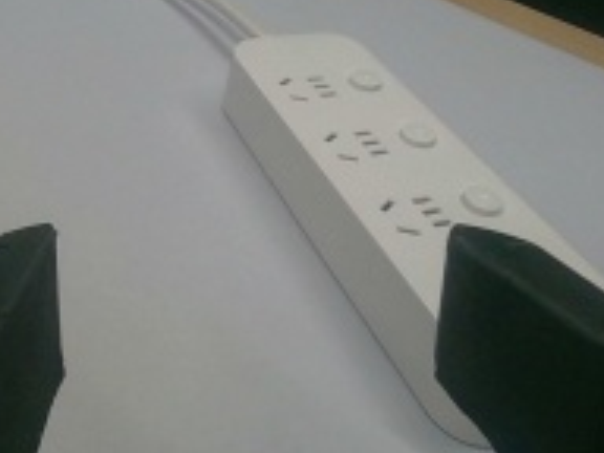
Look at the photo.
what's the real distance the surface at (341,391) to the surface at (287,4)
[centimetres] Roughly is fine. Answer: 28 centimetres
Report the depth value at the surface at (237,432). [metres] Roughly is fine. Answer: 0.20 metres
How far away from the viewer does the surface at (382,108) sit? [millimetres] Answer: 298 millimetres
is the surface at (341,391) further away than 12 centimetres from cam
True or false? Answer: true
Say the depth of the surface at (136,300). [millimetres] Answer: 230 millimetres
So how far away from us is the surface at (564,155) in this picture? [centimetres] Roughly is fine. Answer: 36 centimetres
